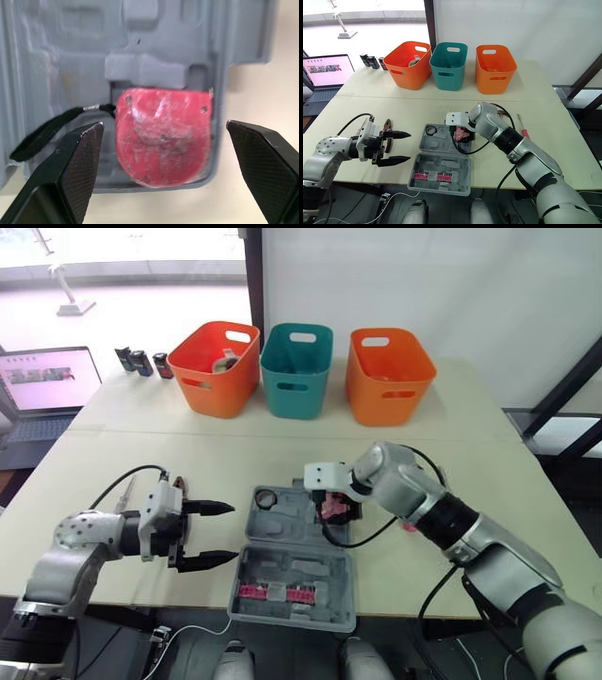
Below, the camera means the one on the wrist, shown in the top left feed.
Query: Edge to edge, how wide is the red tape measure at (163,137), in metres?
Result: 0.057 m
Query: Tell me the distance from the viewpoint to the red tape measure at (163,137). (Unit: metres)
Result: 0.109 m
